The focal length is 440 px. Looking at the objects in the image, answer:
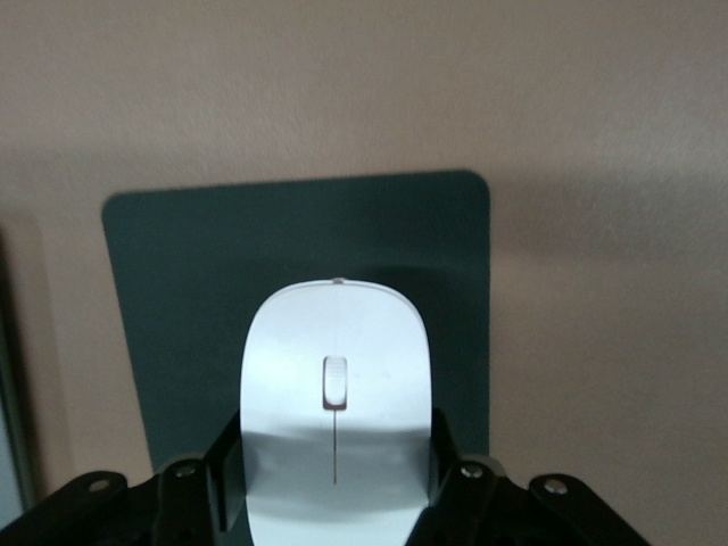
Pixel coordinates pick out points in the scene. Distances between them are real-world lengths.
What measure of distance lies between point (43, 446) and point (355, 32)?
239 mm

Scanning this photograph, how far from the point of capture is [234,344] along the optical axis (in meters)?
0.193

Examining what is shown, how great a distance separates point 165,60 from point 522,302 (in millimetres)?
170

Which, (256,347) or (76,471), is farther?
(76,471)

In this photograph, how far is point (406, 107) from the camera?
16.6 centimetres

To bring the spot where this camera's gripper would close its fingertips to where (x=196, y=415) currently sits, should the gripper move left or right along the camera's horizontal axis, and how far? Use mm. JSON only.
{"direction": "left", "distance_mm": 69}

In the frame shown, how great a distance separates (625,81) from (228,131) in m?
0.149

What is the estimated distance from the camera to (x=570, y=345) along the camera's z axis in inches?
7.13

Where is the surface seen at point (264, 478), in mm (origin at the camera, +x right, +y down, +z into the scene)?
(-30, 58, 126)

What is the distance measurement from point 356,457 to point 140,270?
5.04 inches

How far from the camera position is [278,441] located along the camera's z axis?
0.408 feet

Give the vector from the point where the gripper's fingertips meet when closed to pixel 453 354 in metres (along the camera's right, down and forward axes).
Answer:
(0.046, -0.030, 0.022)

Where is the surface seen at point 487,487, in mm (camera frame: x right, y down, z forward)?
(30, 52, 108)

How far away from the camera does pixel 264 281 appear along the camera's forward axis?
186 millimetres

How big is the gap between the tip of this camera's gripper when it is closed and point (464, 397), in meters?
0.059

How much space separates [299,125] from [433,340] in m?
0.102

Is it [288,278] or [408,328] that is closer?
[408,328]

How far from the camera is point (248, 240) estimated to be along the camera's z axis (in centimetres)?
18.3

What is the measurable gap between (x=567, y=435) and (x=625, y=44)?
155mm

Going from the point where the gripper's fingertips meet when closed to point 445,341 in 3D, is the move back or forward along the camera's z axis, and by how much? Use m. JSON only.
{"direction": "forward", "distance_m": 0.021}

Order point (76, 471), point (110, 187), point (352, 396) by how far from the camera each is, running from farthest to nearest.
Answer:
1. point (76, 471)
2. point (110, 187)
3. point (352, 396)

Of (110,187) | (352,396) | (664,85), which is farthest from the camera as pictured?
(110,187)

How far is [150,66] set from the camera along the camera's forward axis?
17.0cm

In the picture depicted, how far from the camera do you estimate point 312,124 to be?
6.70 inches

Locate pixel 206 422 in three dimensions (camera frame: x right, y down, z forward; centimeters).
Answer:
(-7.5, 6.7, 20.3)

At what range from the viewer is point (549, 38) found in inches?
6.15

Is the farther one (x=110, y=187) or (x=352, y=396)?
(x=110, y=187)
